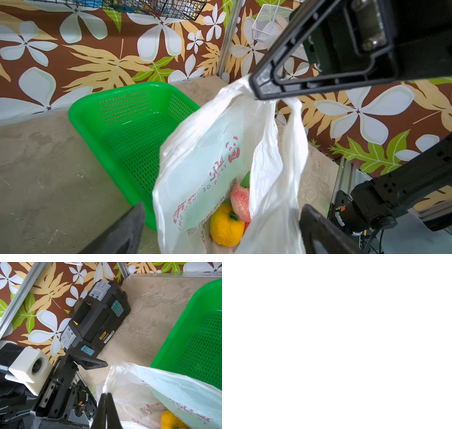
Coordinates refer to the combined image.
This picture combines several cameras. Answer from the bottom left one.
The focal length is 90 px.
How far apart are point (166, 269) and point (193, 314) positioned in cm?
34.2

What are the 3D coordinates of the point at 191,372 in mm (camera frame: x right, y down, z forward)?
(269, 84, 329)

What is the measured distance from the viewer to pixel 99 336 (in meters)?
0.489

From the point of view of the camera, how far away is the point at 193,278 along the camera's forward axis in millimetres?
432

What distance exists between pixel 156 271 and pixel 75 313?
1.726 ft

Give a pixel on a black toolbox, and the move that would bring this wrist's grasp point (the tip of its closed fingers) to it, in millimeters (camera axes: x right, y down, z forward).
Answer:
[96, 319], offset (-62, -162, 336)

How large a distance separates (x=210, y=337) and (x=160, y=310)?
205mm

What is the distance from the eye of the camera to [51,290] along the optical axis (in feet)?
1.491

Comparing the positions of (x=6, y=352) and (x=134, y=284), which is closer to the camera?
(x=6, y=352)

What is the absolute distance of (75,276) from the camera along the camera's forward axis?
503 mm

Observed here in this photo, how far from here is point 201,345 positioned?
339 millimetres

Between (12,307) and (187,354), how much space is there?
0.715 meters

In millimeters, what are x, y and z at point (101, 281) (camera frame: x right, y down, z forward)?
(-48, -304, 474)

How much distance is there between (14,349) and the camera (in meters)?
0.105

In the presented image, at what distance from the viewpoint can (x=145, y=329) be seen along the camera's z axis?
18.48 inches

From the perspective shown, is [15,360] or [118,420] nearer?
[118,420]

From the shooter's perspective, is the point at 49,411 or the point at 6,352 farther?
the point at 49,411

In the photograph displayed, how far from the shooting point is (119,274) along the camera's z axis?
0.685m
